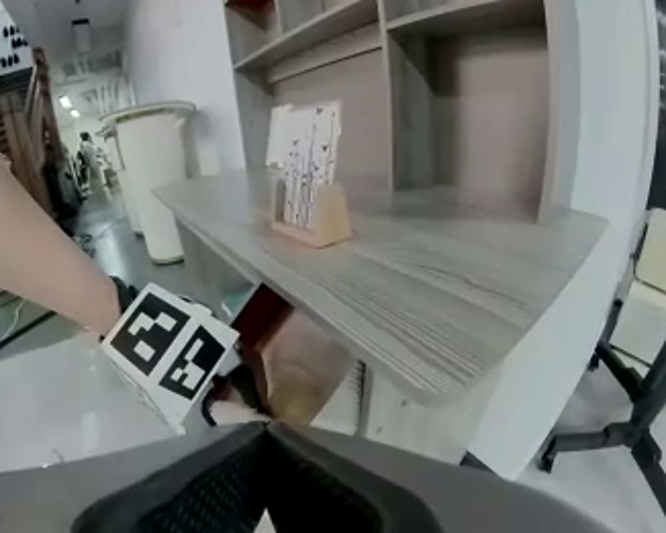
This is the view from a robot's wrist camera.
Find a card stand. Give the pixel, then the depth in centimetres.
=> 309,180, 33 centimeters
